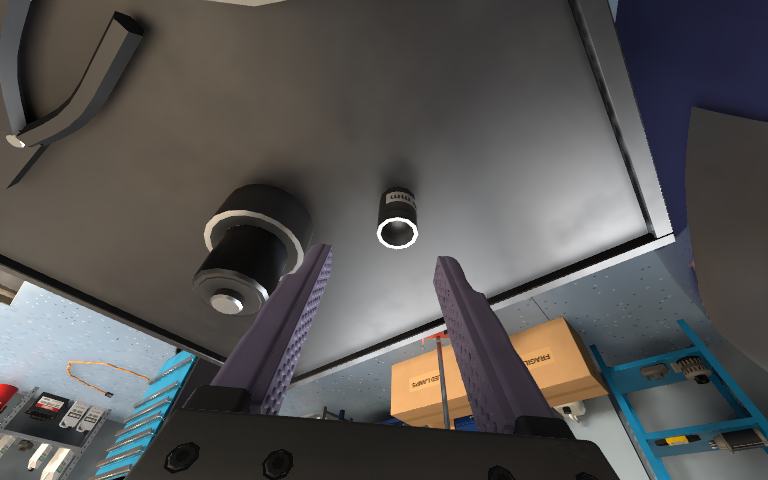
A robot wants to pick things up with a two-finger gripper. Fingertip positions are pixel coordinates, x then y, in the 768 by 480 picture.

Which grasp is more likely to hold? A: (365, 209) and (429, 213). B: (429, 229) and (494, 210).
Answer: A

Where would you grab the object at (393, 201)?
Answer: [[364, 208], [431, 208]]

